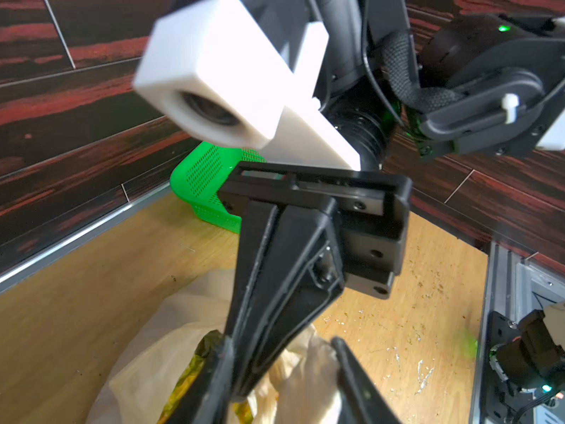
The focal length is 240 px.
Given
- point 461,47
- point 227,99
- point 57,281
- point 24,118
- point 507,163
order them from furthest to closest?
point 507,163, point 57,281, point 24,118, point 461,47, point 227,99

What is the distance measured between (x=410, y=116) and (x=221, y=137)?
0.376ft

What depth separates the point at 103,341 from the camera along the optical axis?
0.359 m

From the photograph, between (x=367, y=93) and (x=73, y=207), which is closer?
(x=367, y=93)

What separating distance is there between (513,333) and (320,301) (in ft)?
1.865

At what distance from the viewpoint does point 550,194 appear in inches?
20.08

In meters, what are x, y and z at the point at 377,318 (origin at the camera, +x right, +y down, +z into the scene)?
(0.181, 0.190, 0.458)

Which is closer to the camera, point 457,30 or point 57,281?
point 457,30

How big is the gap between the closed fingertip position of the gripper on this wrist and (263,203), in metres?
0.059

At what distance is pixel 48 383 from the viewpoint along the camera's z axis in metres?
0.317

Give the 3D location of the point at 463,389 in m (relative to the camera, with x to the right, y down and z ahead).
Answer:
(0.302, 0.278, 0.402)

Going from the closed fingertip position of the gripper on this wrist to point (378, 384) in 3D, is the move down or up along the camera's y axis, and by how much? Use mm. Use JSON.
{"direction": "down", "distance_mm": 210}

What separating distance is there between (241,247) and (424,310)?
1.677 ft

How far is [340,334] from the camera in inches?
16.81

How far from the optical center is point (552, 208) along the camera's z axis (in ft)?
1.704

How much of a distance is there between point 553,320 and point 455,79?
0.425 meters

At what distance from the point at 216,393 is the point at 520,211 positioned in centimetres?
74.1

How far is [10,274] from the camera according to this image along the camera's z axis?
1.307 feet

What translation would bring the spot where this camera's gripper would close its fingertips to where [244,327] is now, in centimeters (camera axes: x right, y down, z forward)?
(-1.3, -0.7, 0.3)

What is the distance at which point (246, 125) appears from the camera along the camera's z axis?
6.3 centimetres

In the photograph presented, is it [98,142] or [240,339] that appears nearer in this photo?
[240,339]

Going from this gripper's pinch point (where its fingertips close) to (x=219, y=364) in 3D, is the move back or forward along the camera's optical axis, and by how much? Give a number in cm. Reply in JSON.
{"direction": "back", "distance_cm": 1.7}

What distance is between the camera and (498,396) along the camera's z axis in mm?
394

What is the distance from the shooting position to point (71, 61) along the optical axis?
13.24 inches

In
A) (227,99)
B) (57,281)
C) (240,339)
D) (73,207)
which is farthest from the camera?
(73,207)

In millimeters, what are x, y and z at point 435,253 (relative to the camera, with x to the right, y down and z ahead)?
(369, 94, 585)

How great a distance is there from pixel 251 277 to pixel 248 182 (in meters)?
0.048
